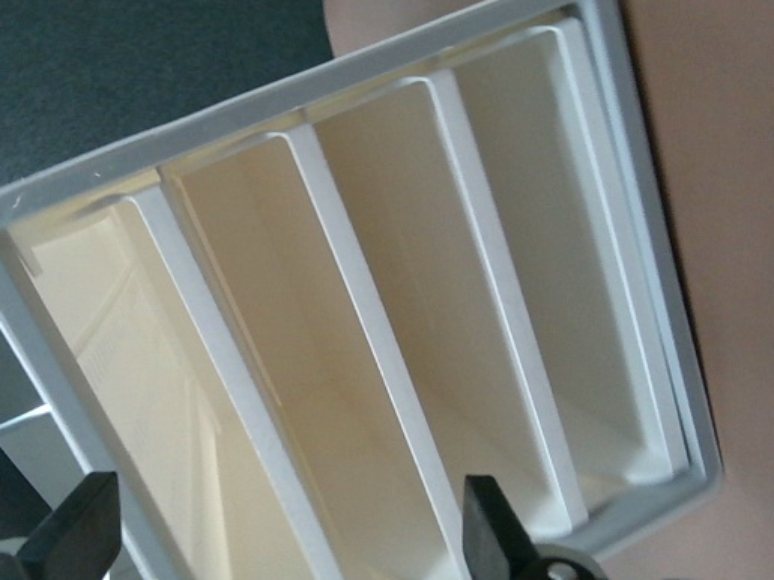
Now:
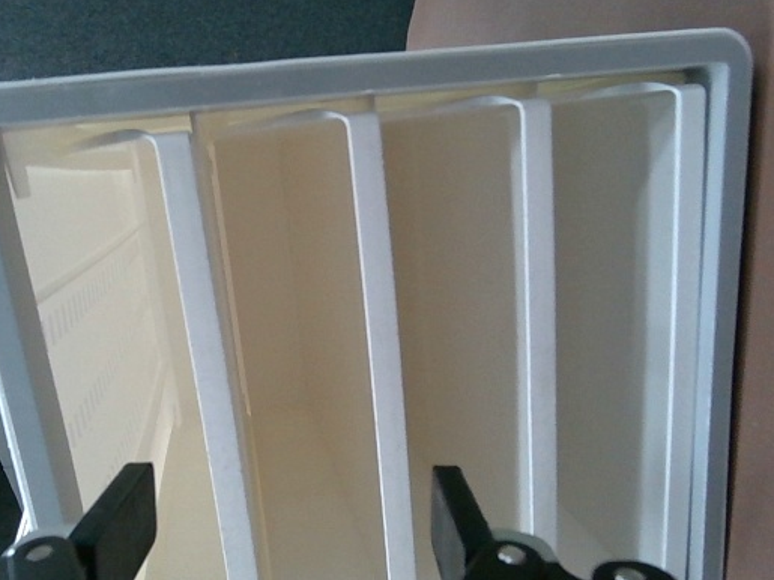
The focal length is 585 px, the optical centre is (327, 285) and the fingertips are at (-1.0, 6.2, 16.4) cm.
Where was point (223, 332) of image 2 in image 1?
[235, 338]
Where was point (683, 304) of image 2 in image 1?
[613, 202]
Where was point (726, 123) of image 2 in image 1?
[605, 43]
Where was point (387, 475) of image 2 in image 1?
[405, 418]
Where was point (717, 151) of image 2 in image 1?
[604, 67]
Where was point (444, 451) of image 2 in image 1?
[451, 380]
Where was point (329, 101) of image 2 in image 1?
[267, 123]
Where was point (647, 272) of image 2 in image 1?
[578, 184]
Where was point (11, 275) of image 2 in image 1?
[49, 340]
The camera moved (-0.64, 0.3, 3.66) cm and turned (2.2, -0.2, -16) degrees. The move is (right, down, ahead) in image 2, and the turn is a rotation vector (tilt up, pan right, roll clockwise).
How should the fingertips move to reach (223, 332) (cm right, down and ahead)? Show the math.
In image 1: (235, 338)
Lens distortion: small
Corrected for the turn = (235, 338) rotated by (-2.2, 0.2, 16) degrees = (223, 333)
Shift in y = 333 - 332 = 1 px, too small to triangulate
Depth by eye ≈ 20.5 cm
Right of the camera = (x - centre x) * depth / focal length = (223 - 327) * 20.5 / 585 = -3.6 cm
Down from the camera = (y - centre y) * depth / focal length = (332 - 285) * 20.5 / 585 = 1.6 cm
Offset = (right, down, depth) - fingertips = (-3.6, 1.6, 20.5) - (-1.0, 6.2, 16.4) = (-2.6, -4.6, 4.1) cm
Between the fingers? no
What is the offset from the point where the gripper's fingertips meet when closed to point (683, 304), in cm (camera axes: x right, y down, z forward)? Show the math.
In image 1: (613, 202)
Lens distortion: small
Corrected for the turn = (613, 202) rotated by (-2.2, 0.2, 16) degrees = (624, 307)
Shift in x = 624 - 683 = -59 px
Pixels from centre = 624 - 327 = 297 px
Depth = (focal length * move right - pixels from centre * move ahead) / shift = (585 * (-0.64) - 297 * 3.66) / (-59) = (-374.4 - 1087.02) / (-59) = -1461.42 / (-59) = 24.8 cm
Right of the camera ≈ 15.3 cm
Down from the camera ≈ 0.8 cm
Offset = (right, down, depth) - fingertips = (15.3, 0.8, 24.8) - (-1.0, 6.2, 16.4) = (16.3, -5.4, 8.4) cm
Between the fingers? no
